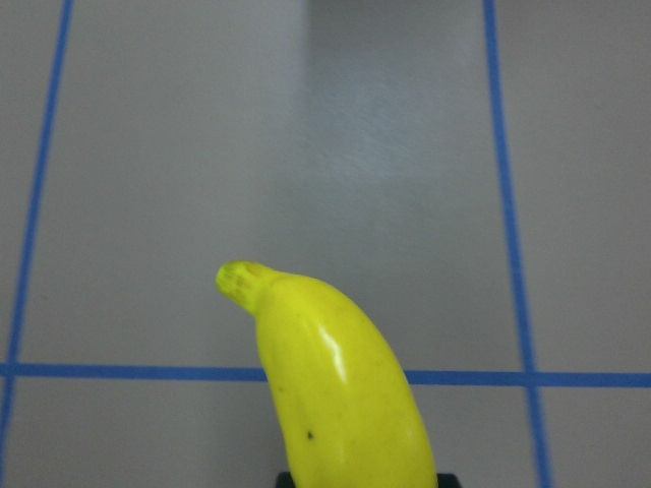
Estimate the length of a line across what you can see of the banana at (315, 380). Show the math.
True span ≈ 3.8 cm
Opposite edges: (272, 398), (390, 352)
Span in pixels = sqrt((390 - 272)^2 + (398 - 352)^2) = 127 px
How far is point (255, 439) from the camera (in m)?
0.346
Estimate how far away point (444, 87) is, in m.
0.412
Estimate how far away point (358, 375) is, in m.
0.127
